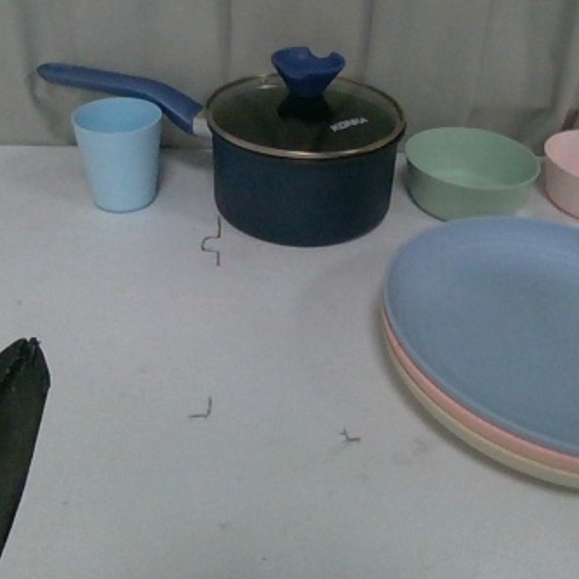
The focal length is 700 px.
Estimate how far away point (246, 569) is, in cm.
33.9
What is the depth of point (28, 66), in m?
0.660
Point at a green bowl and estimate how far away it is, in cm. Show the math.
Pixel: (444, 185)
Edges: (407, 176), (539, 168)
Apparent size = sqrt((539 - 407)**2 + (176 - 168)**2) = 132 px
Real size ~ 11.6 cm
Depth = focal length * real size / apparent size = 700 * 11.6 / 132 = 61.5 cm
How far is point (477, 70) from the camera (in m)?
0.655
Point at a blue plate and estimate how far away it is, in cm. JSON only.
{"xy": [513, 312], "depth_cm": 49.1}
